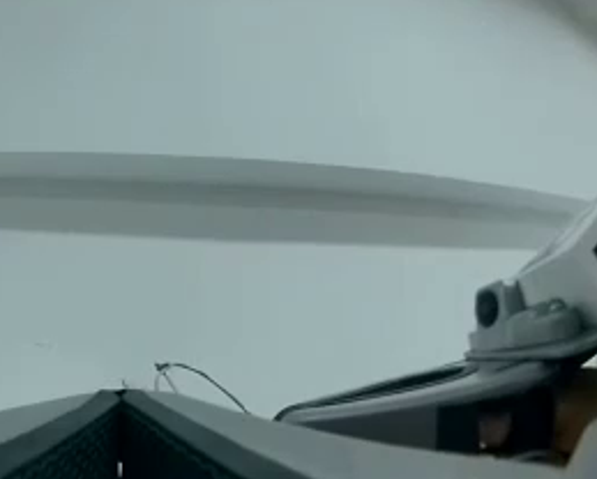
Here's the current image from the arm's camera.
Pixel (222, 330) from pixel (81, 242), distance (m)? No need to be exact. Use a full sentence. distance from pixel (222, 330) to pixel (81, 242) is roughly 0.42 meters
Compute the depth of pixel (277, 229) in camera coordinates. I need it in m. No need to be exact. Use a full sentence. Pixel (277, 229) lies at roughly 0.97 meters from the camera.
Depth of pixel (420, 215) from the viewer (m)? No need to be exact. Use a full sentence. Pixel (420, 215) lies at roughly 1.19 meters from the camera.
